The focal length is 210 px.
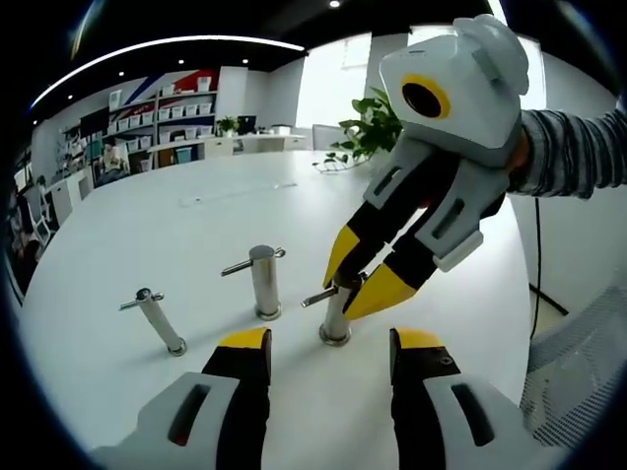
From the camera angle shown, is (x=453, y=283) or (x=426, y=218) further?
(x=453, y=283)

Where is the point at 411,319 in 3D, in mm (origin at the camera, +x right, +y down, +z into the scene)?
(96, 84, 178)

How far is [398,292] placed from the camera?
109mm

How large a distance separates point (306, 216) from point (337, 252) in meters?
0.23

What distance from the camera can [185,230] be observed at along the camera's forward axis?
291mm

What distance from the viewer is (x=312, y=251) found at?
0.27 metres

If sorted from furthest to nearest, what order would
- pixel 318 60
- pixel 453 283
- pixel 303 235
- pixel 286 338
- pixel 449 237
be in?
1. pixel 318 60
2. pixel 303 235
3. pixel 453 283
4. pixel 286 338
5. pixel 449 237

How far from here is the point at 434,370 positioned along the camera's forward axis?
0.06 metres

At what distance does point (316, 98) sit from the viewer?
11.290 feet

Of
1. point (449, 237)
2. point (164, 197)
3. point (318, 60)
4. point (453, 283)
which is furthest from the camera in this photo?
point (318, 60)

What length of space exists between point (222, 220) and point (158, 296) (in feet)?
0.80

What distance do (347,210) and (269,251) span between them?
0.29m

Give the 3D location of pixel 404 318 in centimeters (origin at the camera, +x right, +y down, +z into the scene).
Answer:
(8.9, 8.3, 18.0)

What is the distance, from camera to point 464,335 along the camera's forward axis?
0.506ft

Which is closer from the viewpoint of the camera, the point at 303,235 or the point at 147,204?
the point at 303,235

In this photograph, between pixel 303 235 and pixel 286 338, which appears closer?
pixel 286 338

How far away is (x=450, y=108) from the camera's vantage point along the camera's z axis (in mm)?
65

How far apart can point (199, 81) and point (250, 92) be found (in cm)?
147.0

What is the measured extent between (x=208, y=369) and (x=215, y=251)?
207 mm

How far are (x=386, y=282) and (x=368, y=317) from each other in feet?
0.28

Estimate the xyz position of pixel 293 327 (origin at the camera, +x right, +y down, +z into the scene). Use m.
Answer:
(-0.018, 0.079, 0.167)

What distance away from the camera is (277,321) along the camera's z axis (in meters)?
0.17

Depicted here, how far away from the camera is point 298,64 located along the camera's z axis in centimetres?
357.8
